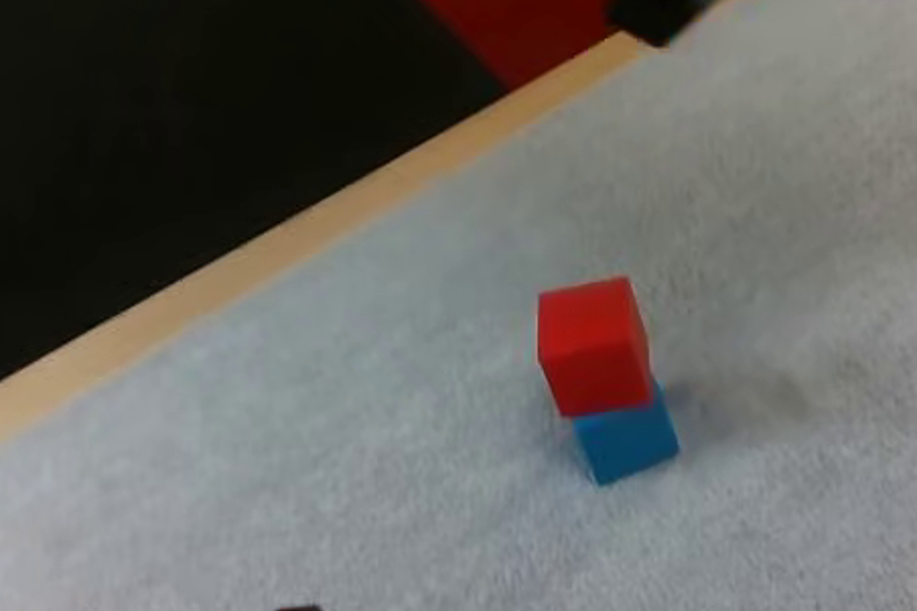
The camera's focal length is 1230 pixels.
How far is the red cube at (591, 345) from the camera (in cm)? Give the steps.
Actual size ≈ 5.2 cm
Edge pixels: (580, 287), (605, 410)
Size in pixels = sqrt((605 - 580)^2 + (410 - 287)^2) = 126 px
Depth = focal length * actual size / size in pixels = 1230 * 5.2 / 126 = 50.8 cm
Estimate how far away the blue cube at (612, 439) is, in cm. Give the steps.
Actual size ≈ 3.9 cm
Edge pixels: (582, 452), (667, 418)
Size in pixels = sqrt((667 - 582)^2 + (452 - 418)^2) = 92 px
Depth = focal length * actual size / size in pixels = 1230 * 3.9 / 92 = 52.1 cm
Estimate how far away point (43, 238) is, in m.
0.802
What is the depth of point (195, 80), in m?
0.894
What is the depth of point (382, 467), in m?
0.575
